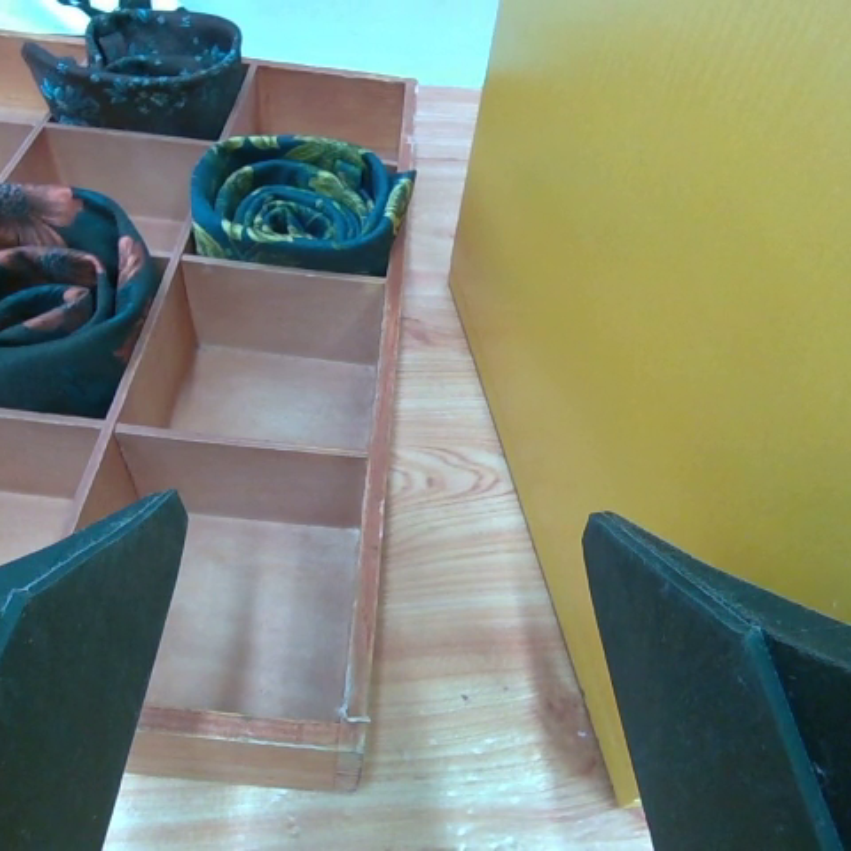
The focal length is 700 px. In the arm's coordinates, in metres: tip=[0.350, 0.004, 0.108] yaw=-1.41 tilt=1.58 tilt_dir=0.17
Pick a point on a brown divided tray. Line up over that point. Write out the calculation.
Brown divided tray: at (252, 406)
Where the gripper would land: (373, 613)
Gap right in the picture ≈ -0.051 m
Gap up in the picture ≈ 0.109 m
Picture right, in the arm's axes = (cos(yaw), sin(yaw)) = (cos(-1.41), sin(-1.41)) = (0.160, -0.987)
Picture up, in the arm's axes = (-sin(yaw), cos(yaw)) = (0.987, 0.160)
Move = gap right * picture right + gap up * picture up = -0.051 * (0.160, -0.987) + 0.109 * (0.987, 0.160) = (0.099, 0.068) m
Goal = tip + move = (0.350, 0.004) + (0.099, 0.068) = (0.449, 0.072) m
Length of the move = sqrt(0.099^2 + 0.068^2) = 0.120 m
Lined up before moving (within 0.02 m)? 0.120 >= 0.02, so no
